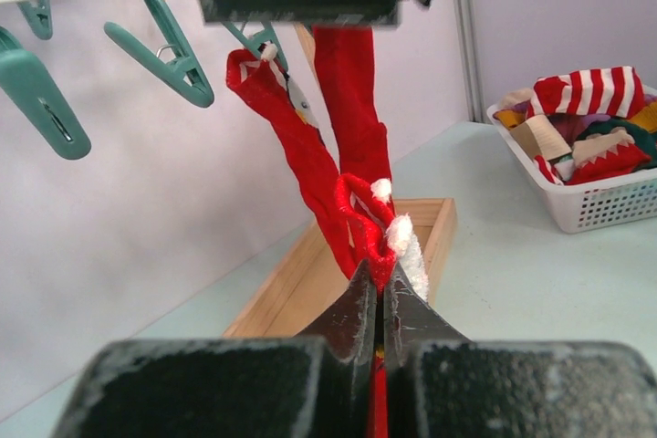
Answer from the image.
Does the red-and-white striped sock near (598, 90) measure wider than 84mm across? No
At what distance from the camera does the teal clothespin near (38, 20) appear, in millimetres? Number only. 436
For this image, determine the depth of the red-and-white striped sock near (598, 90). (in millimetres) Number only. 581
